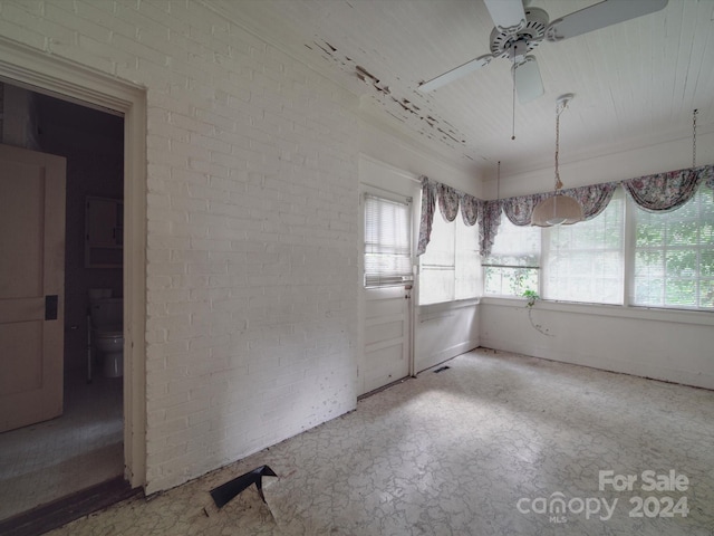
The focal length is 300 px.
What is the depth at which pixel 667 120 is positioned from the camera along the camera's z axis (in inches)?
128

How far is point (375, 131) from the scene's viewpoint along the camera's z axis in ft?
10.3

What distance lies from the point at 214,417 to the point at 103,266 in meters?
2.89

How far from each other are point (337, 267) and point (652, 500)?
2468mm

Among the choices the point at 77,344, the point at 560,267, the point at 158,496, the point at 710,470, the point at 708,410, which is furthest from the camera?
the point at 560,267

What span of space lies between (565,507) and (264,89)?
319 cm

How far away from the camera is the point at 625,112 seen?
3.10 meters

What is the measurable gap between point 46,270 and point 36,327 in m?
0.44

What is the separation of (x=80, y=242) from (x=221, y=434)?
10.5 ft

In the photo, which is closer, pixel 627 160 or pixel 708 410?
pixel 708 410

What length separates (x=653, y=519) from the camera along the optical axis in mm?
1604

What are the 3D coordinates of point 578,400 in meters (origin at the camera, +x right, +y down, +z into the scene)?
(2.25, 1.34, 3.05)

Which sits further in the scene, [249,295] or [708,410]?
[708,410]

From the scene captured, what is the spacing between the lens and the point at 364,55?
7.52 feet

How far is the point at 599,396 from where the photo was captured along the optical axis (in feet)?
10.3

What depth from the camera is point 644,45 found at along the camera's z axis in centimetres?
215

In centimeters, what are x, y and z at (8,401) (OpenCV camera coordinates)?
(-257, 98, 221)

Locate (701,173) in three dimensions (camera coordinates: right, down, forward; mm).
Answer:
(3772, -1033, 3289)

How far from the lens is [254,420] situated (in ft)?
6.88

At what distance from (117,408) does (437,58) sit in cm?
397

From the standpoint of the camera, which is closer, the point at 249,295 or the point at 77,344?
the point at 249,295

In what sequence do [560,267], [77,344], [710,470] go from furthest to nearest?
[560,267], [77,344], [710,470]

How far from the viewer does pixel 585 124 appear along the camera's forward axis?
336cm
